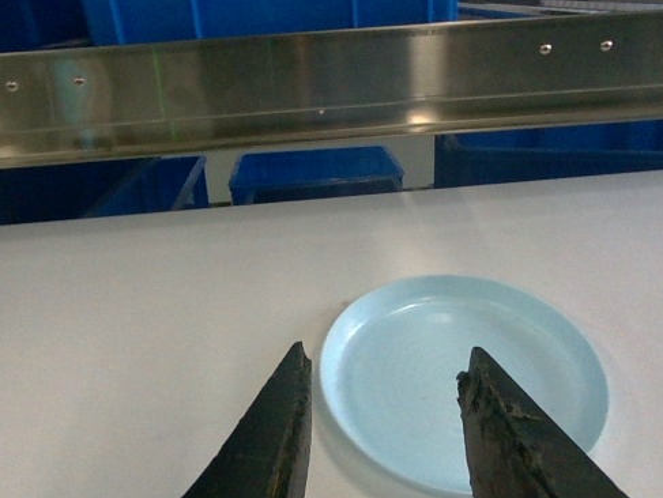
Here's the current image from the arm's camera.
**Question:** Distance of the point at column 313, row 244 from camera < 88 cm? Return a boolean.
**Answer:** True

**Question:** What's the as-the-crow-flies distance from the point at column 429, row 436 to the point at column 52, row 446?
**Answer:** Straight line: 23.9 cm.

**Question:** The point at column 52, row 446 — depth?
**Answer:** Somewhere near 35.2 cm.

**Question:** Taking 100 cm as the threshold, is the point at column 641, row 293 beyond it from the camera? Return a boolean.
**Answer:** False

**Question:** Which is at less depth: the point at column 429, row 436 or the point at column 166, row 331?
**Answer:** The point at column 429, row 436 is nearer.

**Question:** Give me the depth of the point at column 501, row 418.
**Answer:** Somewhere near 7.8 cm.

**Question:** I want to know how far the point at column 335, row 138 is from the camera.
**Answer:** Looks like 49.2 cm.

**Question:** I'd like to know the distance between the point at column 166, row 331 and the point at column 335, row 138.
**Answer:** About 22.1 cm, straight-line.

